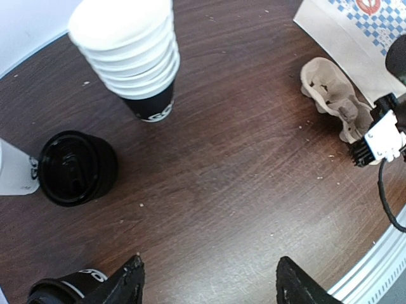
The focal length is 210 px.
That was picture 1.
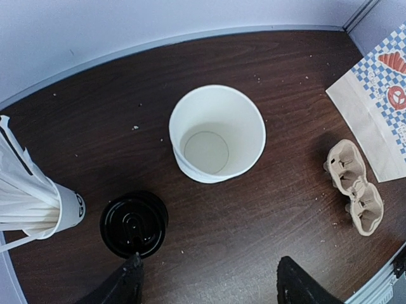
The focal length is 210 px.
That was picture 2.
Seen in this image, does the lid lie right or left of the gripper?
left
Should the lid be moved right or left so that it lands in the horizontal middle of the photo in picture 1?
right
